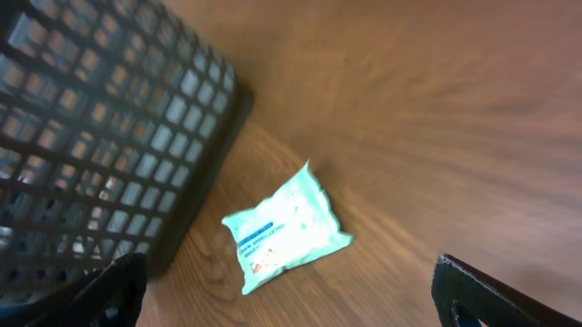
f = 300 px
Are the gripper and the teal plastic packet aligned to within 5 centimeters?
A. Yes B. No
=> B. No
